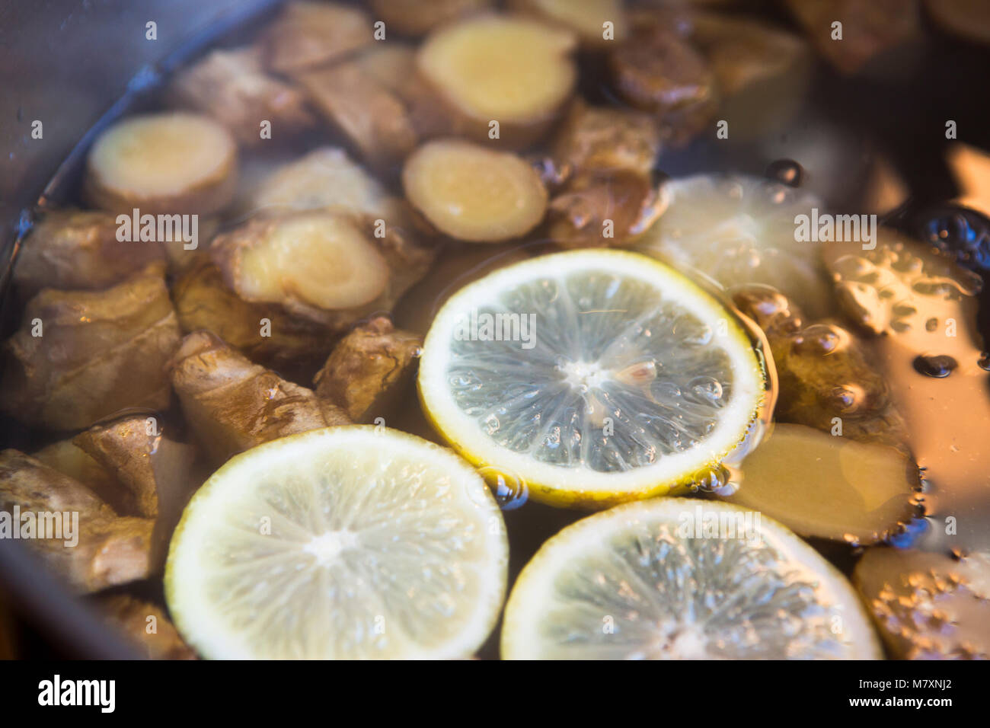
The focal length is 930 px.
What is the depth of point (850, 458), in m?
0.151
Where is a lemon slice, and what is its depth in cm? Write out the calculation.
Pixel: (683, 590)
Endpoints: (514, 587), (858, 599)
Size in pixels = sqrt((858 - 514)^2 + (599 - 587)^2) = 344 px
True size ≈ 4.9 cm
Depth = focal length * true size / size in pixels = 930 * 4.9 / 344 = 13.2 cm
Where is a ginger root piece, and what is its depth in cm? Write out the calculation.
Pixel: (319, 264)
Endpoints: (212, 254), (424, 270)
Size in pixels = sqrt((424 - 212)^2 + (270 - 254)^2) = 213 px
True size ≈ 3.9 cm
Depth = focal length * true size / size in pixels = 930 * 3.9 / 213 = 17.0 cm
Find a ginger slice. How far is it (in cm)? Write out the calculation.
Pixel: (830, 485)
Endpoints: (742, 470), (917, 501)
Size in pixels = sqrt((917 - 742)^2 + (501 - 470)^2) = 178 px
True size ≈ 2.8 cm
Depth = focal length * true size / size in pixels = 930 * 2.8 / 178 = 14.6 cm
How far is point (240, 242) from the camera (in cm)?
16.9
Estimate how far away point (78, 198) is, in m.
0.184
